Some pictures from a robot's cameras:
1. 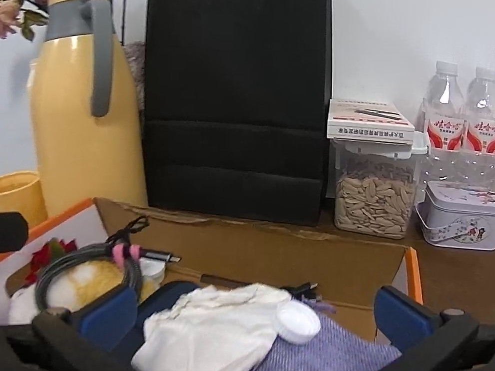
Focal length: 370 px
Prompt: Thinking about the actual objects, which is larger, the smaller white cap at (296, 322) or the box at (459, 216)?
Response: box

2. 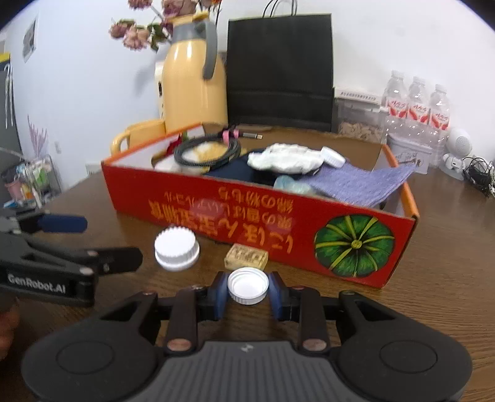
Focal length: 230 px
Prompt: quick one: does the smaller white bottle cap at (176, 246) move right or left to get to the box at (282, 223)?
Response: right

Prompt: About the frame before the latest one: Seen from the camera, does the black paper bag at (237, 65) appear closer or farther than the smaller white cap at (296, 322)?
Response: farther

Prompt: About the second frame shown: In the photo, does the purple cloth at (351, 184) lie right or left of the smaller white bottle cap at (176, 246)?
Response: right

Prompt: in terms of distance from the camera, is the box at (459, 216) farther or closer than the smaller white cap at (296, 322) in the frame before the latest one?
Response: farther

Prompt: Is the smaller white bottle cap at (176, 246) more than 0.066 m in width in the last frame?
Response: No

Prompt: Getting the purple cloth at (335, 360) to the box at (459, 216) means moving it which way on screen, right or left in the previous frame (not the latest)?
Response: right

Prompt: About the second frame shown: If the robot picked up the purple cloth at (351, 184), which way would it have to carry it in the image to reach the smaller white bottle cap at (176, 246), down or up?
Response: down

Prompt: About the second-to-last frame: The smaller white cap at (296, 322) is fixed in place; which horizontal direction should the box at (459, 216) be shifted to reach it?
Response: left

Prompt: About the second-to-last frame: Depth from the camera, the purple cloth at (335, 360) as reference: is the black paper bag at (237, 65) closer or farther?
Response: farther

